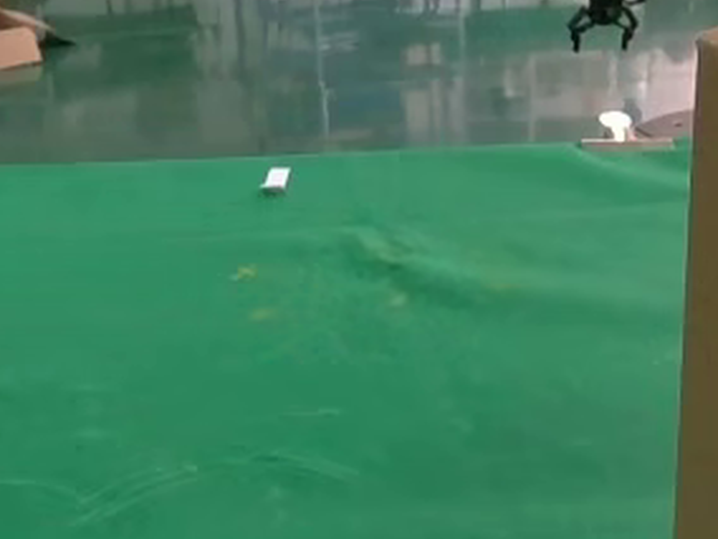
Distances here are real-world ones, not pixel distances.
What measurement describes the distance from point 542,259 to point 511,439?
0.715 ft

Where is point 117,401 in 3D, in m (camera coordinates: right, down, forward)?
(-0.147, 0.079, 0.609)

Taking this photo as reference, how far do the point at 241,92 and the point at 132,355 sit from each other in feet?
9.75

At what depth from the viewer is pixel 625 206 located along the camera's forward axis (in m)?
0.83

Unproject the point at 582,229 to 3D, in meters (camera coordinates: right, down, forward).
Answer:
(0.175, -0.033, 0.788)

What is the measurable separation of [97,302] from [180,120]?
8.818 ft

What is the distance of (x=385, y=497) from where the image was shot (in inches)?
20.61

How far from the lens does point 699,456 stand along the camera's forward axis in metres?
0.23

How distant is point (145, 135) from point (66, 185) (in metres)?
2.36

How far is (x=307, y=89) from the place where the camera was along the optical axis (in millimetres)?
3520

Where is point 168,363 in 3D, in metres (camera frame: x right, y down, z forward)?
(-0.123, 0.059, 0.645)

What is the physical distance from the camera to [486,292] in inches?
27.88

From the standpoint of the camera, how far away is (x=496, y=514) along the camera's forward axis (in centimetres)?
50.9

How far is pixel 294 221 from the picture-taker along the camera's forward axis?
2.728 feet

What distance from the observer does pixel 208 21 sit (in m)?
4.40

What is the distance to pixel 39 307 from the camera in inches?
27.98

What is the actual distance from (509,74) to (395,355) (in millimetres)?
3124

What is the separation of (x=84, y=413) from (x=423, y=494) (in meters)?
0.21
